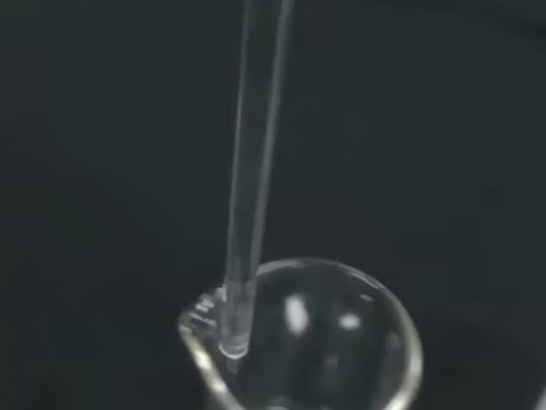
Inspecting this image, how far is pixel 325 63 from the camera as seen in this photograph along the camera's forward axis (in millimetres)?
567

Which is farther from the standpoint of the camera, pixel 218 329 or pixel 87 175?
pixel 87 175

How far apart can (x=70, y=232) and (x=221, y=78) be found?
0.399ft

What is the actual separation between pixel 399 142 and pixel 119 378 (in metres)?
0.184

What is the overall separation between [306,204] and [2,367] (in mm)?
157

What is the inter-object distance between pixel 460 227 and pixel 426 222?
15 millimetres

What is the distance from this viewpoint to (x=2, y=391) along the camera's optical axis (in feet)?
1.426

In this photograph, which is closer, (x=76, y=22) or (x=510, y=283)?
(x=510, y=283)

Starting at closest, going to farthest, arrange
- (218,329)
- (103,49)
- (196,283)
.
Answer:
(218,329)
(196,283)
(103,49)

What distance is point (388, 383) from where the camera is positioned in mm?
356

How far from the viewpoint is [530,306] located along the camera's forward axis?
1.572 feet

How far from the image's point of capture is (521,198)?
1.698ft

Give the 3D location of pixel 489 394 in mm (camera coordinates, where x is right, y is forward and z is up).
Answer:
(86, 450, -76)

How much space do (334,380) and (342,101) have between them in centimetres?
19.2

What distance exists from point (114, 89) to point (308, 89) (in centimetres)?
9.7

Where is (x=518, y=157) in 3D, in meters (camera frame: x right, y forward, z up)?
(0.115, 0.534, 0.022)

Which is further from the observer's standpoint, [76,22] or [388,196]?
[76,22]

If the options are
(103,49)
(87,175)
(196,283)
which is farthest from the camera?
(103,49)

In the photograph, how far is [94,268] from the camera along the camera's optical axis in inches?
18.74

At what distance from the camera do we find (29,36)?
56.8 centimetres

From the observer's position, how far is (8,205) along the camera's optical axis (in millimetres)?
495

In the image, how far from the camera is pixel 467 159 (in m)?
0.531

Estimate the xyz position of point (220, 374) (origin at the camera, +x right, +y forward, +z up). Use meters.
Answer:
(-0.017, 0.362, -0.056)
